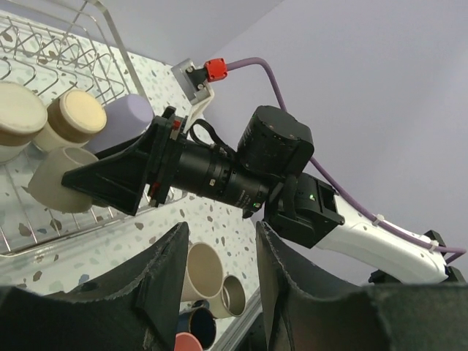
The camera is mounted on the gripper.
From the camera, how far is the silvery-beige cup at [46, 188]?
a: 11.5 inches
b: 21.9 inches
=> a
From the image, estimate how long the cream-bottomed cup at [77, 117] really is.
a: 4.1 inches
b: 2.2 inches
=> a
